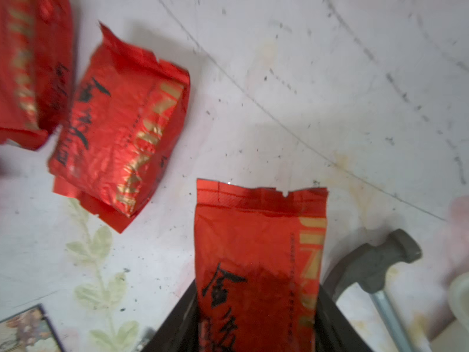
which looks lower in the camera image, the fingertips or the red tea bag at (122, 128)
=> the fingertips
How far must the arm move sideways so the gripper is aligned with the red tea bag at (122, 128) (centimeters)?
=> 6.8 cm to the left
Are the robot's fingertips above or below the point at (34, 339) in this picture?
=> above
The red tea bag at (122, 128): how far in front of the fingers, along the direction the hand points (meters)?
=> 0.038 m
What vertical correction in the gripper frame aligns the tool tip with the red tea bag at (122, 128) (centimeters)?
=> 6.1 cm up
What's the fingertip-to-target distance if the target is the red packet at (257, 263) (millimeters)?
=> 39 mm
